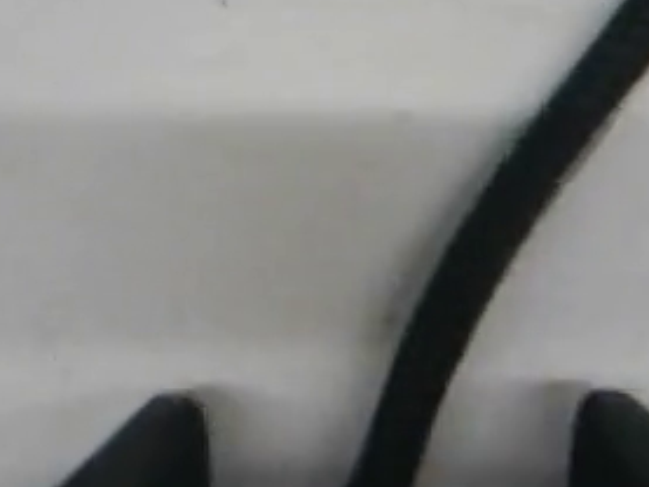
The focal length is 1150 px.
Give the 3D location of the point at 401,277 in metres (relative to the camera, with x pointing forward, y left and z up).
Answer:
(0.127, -0.009, -0.004)

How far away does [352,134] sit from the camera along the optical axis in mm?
128

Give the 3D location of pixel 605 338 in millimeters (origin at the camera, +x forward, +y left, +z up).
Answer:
(126, -31, -10)

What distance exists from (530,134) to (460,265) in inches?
0.65

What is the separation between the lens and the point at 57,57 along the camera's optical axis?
129mm

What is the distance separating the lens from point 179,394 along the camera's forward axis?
0.415 ft

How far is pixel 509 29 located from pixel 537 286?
2.9 centimetres

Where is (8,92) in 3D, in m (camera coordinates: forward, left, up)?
(0.129, 0.035, 0.017)

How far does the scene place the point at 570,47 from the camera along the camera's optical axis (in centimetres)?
12.8

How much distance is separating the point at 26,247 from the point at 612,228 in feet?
0.21

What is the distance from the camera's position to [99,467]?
0.326ft

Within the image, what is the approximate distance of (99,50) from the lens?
0.13m

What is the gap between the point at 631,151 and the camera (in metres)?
0.13

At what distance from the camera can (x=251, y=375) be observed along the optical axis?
0.13 m

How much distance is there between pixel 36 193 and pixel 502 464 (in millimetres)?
59

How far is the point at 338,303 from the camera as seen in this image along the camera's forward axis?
0.416 ft

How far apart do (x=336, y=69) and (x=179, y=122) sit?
19mm
